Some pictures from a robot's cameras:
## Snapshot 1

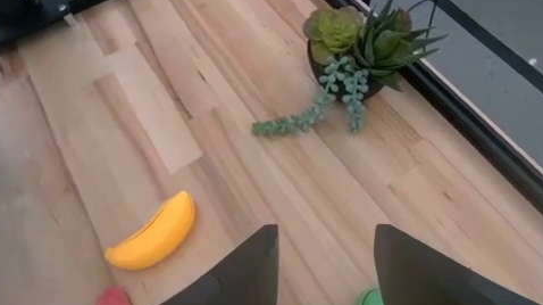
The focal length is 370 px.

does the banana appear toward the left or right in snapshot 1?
left
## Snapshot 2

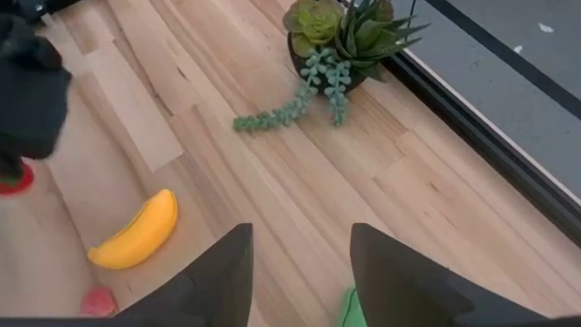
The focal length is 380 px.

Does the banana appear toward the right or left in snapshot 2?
left
